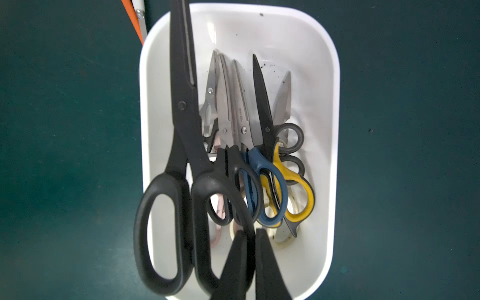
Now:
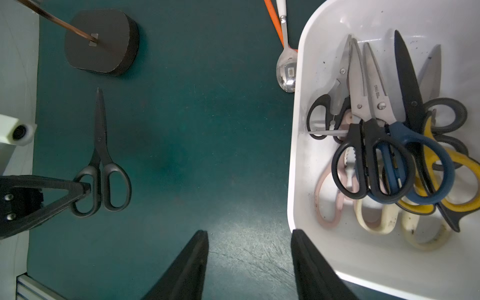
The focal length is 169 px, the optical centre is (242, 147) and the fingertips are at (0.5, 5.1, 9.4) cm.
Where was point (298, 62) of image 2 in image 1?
[141, 82]
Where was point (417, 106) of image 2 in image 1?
[270, 132]
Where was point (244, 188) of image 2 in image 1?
[115, 225]
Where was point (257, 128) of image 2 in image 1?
[124, 151]
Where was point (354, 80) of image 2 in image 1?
[221, 102]
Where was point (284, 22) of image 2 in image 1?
[142, 17]
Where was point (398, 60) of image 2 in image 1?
[255, 86]
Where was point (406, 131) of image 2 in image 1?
[259, 159]
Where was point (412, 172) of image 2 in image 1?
[260, 198]
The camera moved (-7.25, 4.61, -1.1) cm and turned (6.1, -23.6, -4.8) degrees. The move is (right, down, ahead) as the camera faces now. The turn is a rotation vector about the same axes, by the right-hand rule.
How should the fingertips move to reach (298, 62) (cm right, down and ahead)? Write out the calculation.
Same point in image 1: (141, 82)
Lens distortion: small
With the camera's turn undone = (141, 82) rotated by (-6.1, 23.6, 4.8) degrees = (226, 105)
Disparity in x = 226 - 298 = -72 px
Pixels from centre = 226 - 242 = -16 px
Depth = (focal length * move right - pixels from centre * move ahead) / disparity = (169 * (-7.25) - (-16) * (-1.1)) / (-72) = (-1225.25 - 17.6) / (-72) = -1242.85 / (-72) = 17.3 cm
Right of the camera: about 5.8 cm
Down from the camera: about -8.2 cm
From the fingertips = (right, down, depth) - fingertips = (5.8, -8.2, 17.3) - (0.5, 5.1, 9.4) = (5.3, -13.3, 7.9) cm
Between the fingers? no
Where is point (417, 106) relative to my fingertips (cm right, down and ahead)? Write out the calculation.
Same point in image 1: (270, 132)
Lens distortion: small
With the camera's turn undone = (270, 132) rotated by (-6.1, 23.6, 4.8) degrees = (352, 155)
Disparity in x = 352 - 417 = -65 px
Pixels from centre = 352 - 242 = 110 px
Depth = (focal length * move right - pixels from centre * move ahead) / disparity = (169 * (-7.25) - 110 * (-1.1)) / (-65) = (-1225.25 - (-121)) / (-65) = -1104.25 / (-65) = 17.0 cm
Right of the camera: about 17.8 cm
Down from the camera: about -3.9 cm
From the fingertips = (right, down, depth) - fingertips = (17.8, -3.9, 17.0) - (0.5, 5.1, 9.4) = (17.3, -9.0, 7.6) cm
Between the fingers? no
